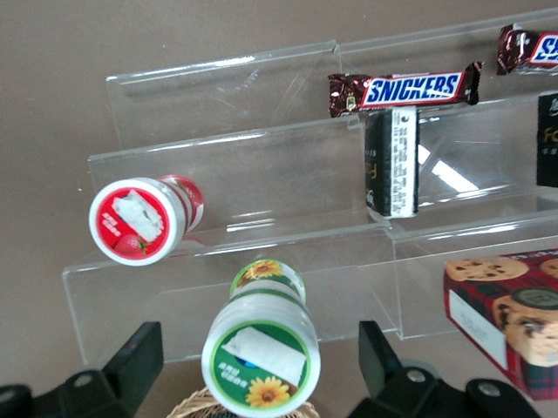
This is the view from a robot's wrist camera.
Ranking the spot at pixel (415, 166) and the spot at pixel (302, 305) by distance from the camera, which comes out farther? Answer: the spot at pixel (415, 166)
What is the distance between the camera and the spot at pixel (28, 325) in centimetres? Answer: around 39 cm
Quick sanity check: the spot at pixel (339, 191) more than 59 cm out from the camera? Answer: no
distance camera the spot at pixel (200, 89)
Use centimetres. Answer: around 36 cm
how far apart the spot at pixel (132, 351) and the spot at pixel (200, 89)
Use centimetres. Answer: around 30 cm
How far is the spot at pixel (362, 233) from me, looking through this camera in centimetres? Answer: around 29 cm
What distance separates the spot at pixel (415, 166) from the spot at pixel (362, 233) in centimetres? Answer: around 8 cm
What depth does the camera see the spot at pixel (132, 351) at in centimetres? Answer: around 11 cm
